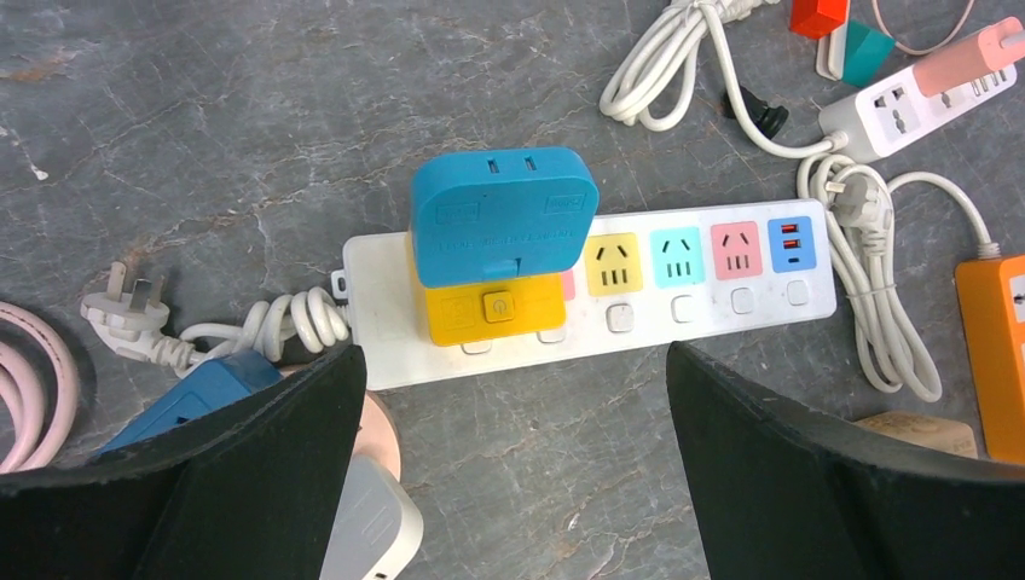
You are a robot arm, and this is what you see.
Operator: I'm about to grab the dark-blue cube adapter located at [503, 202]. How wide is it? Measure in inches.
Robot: For the dark-blue cube adapter located at [503, 202], the width is 2.6in.
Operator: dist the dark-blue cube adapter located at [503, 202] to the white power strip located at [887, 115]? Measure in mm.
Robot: The straight-line distance between the dark-blue cube adapter located at [503, 202] and the white power strip located at [887, 115] is 331mm.
